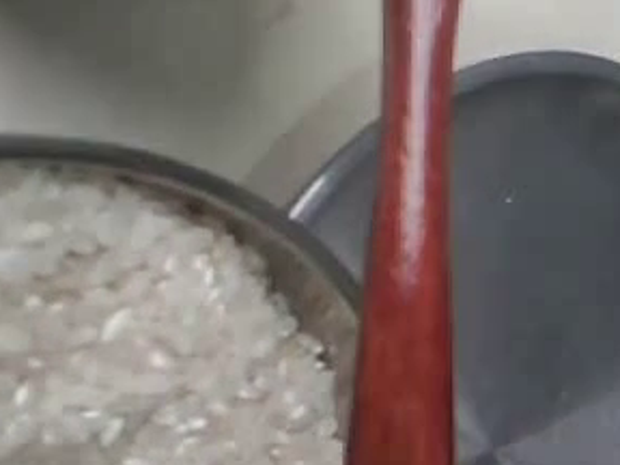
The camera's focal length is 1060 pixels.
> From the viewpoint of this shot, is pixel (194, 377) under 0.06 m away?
Nope
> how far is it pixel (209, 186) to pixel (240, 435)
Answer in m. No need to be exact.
0.04 m
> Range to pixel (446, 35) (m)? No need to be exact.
0.11 m
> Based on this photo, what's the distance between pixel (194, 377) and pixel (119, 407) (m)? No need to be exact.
0.01 m
